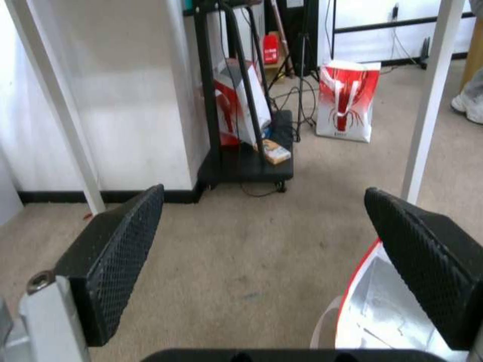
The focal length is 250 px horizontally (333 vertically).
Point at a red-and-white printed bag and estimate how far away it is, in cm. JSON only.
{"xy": [349, 101], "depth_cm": 123.8}
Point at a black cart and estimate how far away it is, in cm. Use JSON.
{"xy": [242, 166], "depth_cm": 107.8}
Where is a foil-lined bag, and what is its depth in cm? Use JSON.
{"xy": [382, 306], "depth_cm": 37.2}
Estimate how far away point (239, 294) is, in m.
0.684
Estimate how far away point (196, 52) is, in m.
1.049
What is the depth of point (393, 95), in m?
1.836
